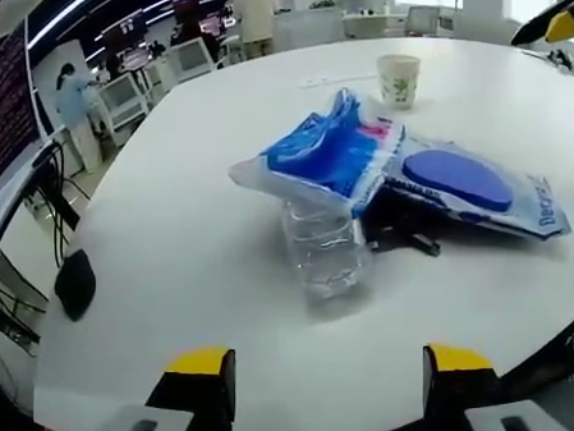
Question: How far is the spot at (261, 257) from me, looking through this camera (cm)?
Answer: 22.9

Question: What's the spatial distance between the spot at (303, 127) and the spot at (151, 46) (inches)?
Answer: 142.9

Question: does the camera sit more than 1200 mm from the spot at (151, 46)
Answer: Yes

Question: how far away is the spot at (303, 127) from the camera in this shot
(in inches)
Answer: 10.1

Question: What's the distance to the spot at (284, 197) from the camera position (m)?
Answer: 0.167

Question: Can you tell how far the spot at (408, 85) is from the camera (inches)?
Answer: 13.6

